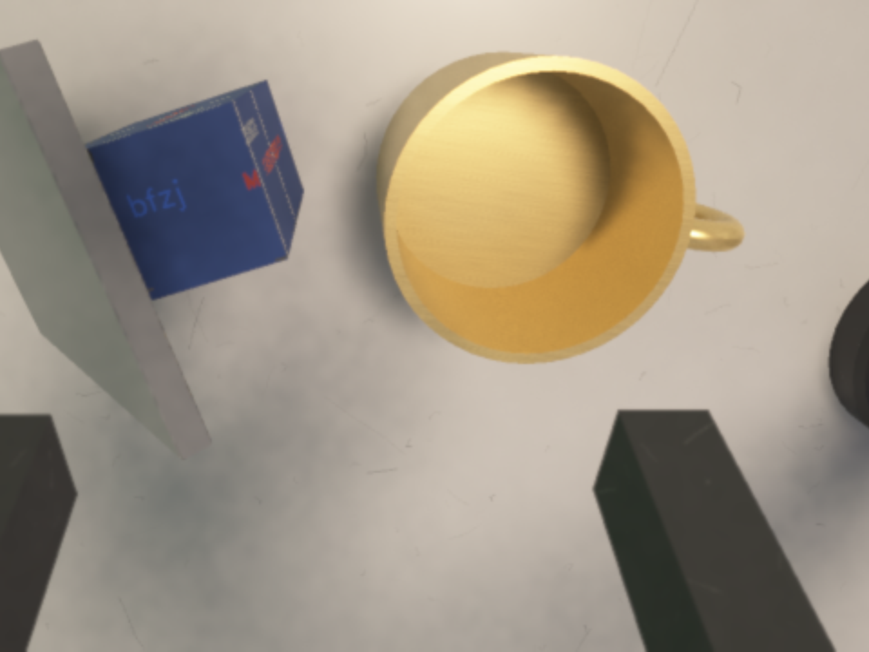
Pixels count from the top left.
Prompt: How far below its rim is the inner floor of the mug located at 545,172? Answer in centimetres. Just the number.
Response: 7

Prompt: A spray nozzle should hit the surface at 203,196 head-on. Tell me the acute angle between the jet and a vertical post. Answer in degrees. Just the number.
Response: 0

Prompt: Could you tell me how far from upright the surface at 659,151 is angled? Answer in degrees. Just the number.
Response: 0

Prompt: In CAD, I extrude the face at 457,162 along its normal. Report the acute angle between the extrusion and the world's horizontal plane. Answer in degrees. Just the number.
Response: 90

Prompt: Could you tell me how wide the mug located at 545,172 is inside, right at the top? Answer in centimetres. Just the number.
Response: 9

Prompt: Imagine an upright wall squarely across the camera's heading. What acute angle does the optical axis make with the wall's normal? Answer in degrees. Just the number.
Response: 68

